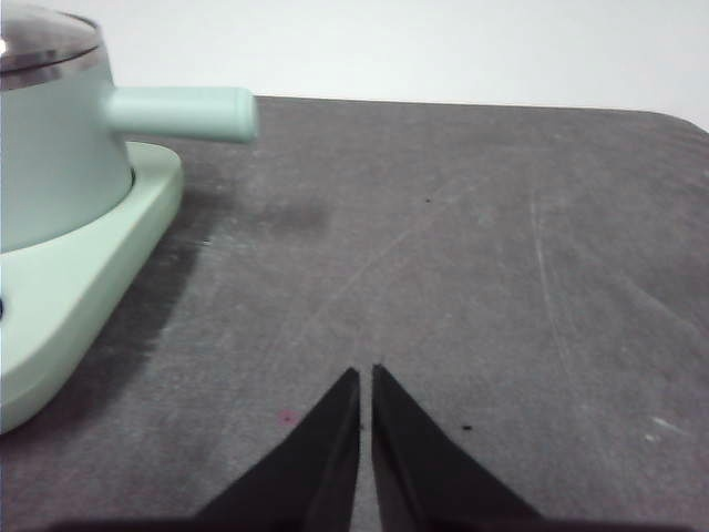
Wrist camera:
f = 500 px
pixel (566, 490) depth from viewpoint (m):
0.22
3D distance between pixel (362, 122) and pixel (566, 490) (m):
0.49
pixel (362, 122) distance to camera (m):
0.61
pixel (470, 95) distance from lens (m):
0.69
depth diff pixel (470, 327) - pixel (48, 80) (m):
0.07
distance camera to pixel (400, 106) (m):
0.67
